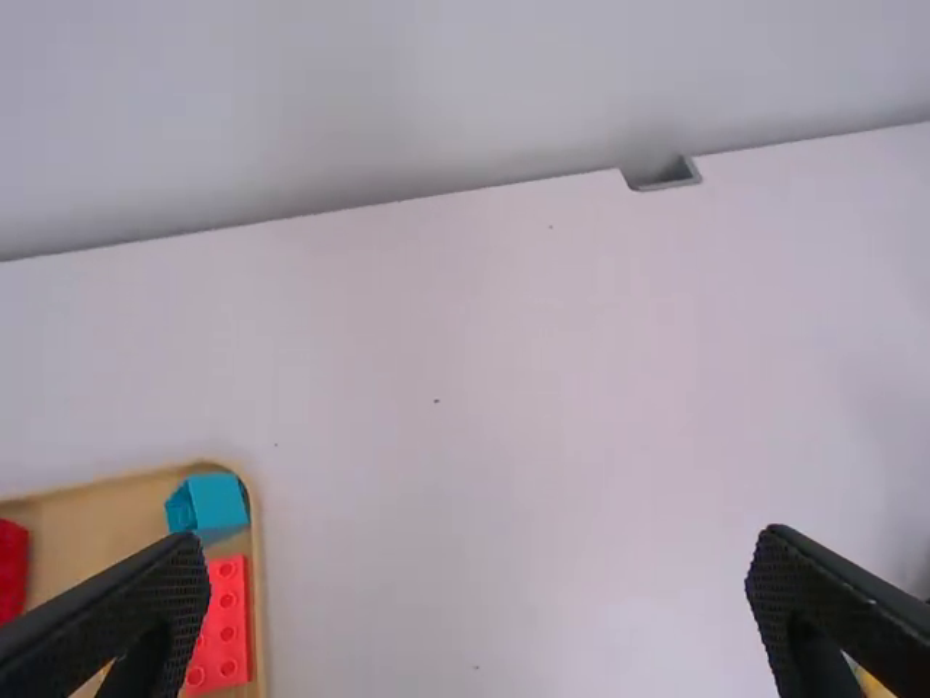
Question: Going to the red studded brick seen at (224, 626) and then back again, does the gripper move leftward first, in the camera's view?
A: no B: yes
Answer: B

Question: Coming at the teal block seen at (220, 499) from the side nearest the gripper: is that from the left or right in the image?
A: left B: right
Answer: B

